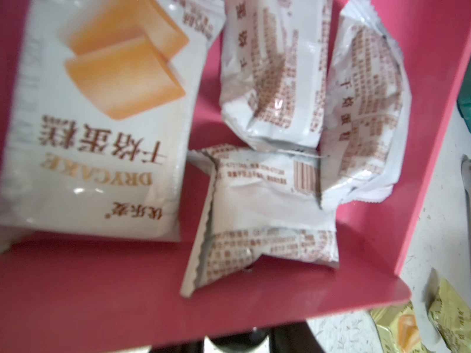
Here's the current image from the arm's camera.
Query: If the rule is 'grab the wrench at (470, 164) unless it is farther from the camera than the white packet at (113, 58)', should the wrench at (470, 164) be grabbed?
Result: No
Query: To bring the wrench at (470, 164) toward the white packet at (113, 58), should the gripper drag it rightward in the image?
Result: No
Query: If the photo were rotated 90 degrees clockwise, which would be further left: the wrench at (470, 164) or the orange biscuit at (123, 76)?
Result: The wrench
Query: A list sorted from nearest to farthest from the camera puts the white packet at (113, 58) before the wrench at (470, 164). Is that order correct or wrong?
Result: Correct
Query: If this photo were flipped top to bottom, would the white packet at (113, 58) appear to the right or left of the wrench at (470, 164)?
Result: Left
Query: A hand reaching in from which edge of the photo is more likely to knock the orange biscuit at (123, 76), right or left?
Result: Left
